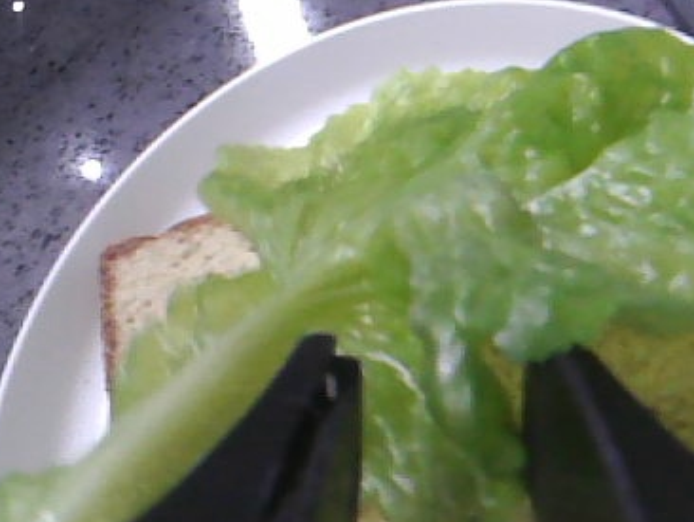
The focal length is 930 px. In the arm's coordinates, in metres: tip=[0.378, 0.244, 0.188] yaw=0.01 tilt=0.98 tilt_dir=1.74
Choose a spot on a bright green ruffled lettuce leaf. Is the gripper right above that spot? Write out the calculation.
Bright green ruffled lettuce leaf: at (577, 202)
Spot straight below the gripper: (442, 398)
Offset right in the image: about 0.019 m
Offset up in the image: about 0.024 m
Image right, in the arm's axes = (cos(yaw), sin(yaw)) = (cos(0.01), sin(0.01)) = (1.000, 0.010)
Image up, in the arm's axes = (-sin(yaw), cos(yaw)) = (-0.010, 1.000)
Move = offset right * image right + offset up * image up = 0.019 * (1.000, 0.010) + 0.024 * (-0.010, 1.000) = (0.019, 0.024) m
Goal = tip + move = (0.378, 0.244) + (0.019, 0.024) = (0.397, 0.268) m
Distance to move = sqrt(0.019^2 + 0.024^2) = 0.031 m
Lined up (within 0.02 m)? 0.031 >= 0.02, so no
